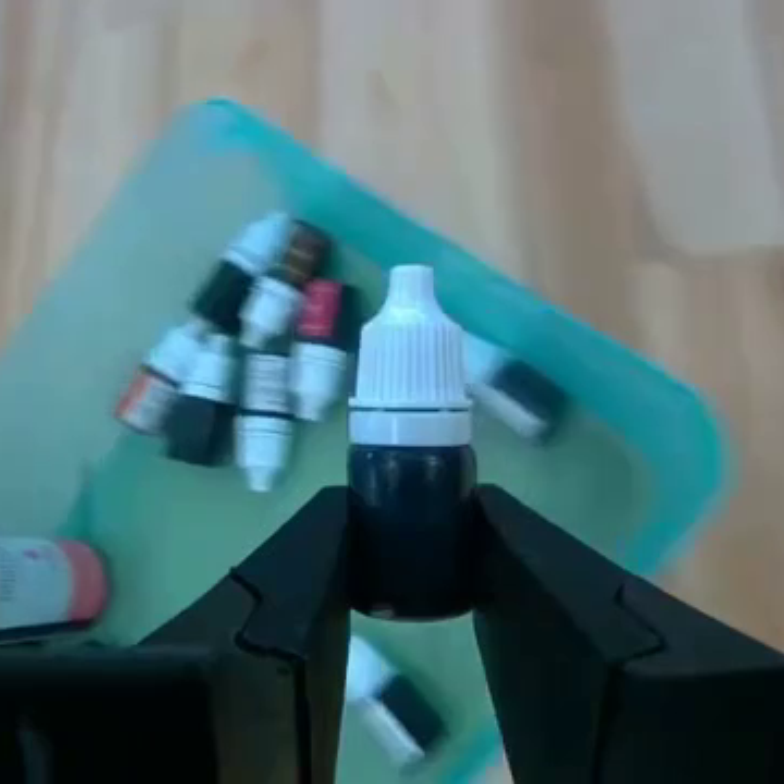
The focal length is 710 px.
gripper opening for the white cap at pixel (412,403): 1.4 cm
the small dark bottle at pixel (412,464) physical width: 1.6 cm
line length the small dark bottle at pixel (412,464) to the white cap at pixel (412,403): 0.8 cm
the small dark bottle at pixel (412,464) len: 4.9 cm
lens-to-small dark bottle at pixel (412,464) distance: 9.2 cm
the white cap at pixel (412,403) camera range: 9.3 cm
